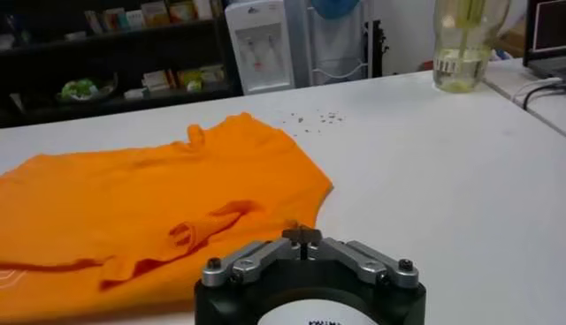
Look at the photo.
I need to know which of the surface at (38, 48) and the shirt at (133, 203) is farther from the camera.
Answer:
surface at (38, 48)
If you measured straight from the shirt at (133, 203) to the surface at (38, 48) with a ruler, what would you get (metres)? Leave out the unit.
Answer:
1.901
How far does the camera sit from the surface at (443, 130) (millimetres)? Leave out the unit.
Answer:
428
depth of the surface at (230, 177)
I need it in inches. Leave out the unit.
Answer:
16.1
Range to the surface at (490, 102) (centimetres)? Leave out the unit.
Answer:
47.0
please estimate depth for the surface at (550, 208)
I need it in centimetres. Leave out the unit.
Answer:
28.7
